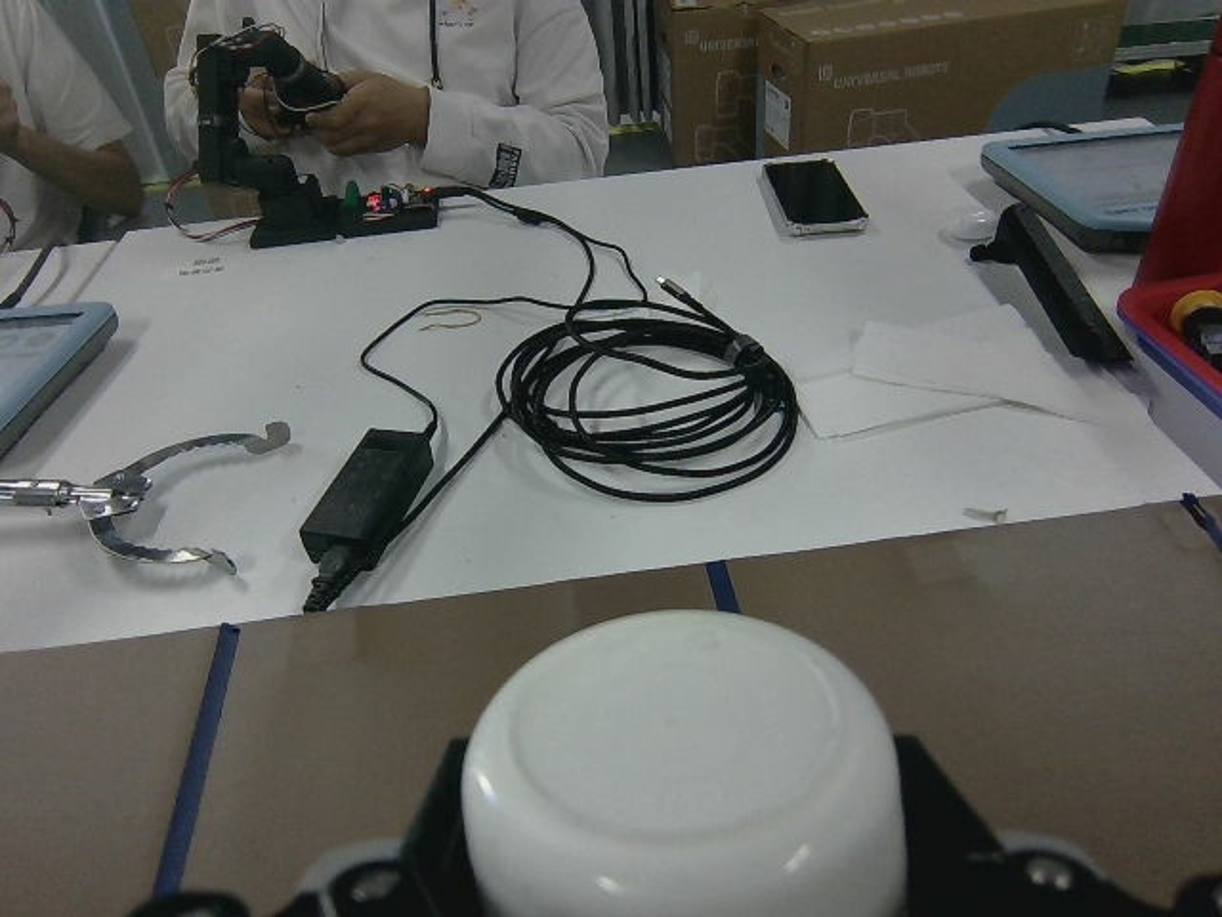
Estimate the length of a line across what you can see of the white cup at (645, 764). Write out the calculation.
Actual size ≈ 5.7 cm
Edges: (464, 764), (896, 764)
Size in the image = 896 - 464 = 432 px
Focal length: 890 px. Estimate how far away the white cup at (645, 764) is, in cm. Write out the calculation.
Depth = focal length × actual size / size in the image = 890 × 5.7 / 432 = 11.7 cm
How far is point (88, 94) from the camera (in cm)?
125.4
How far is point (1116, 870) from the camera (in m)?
0.314
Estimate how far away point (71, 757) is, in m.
0.380
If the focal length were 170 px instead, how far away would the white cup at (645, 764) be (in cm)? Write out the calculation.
Depth = focal length × actual size / size in the image = 170 × 5.7 / 432 = 2.2 cm
